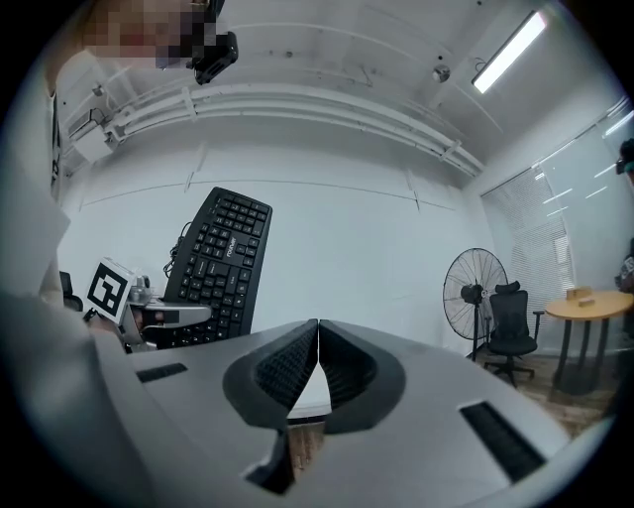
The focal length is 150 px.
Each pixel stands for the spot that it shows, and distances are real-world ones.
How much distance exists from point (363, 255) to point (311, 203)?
1.947ft

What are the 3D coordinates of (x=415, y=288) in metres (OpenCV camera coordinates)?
(0.928, 0.346, 1.255)

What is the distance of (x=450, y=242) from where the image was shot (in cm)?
148.5

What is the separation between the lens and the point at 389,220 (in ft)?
4.34

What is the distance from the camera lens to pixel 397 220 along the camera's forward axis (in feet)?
4.41

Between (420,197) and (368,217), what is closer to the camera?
(368,217)

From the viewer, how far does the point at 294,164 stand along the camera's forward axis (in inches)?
46.65

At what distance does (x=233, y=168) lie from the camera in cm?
106.0

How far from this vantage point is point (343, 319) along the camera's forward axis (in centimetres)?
106.1

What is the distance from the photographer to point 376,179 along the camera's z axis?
137.8cm

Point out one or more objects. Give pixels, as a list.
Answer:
- keyboard (214, 263)

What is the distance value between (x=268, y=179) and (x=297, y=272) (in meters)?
0.79

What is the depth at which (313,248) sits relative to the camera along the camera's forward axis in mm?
1119

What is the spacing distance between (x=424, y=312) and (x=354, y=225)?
1.10m

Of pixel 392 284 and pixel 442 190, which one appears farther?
pixel 442 190

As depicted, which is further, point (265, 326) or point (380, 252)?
point (380, 252)

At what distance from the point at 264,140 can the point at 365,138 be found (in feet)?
3.75

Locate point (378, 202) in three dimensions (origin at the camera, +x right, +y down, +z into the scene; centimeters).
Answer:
(58.2, -46.6, 133.3)
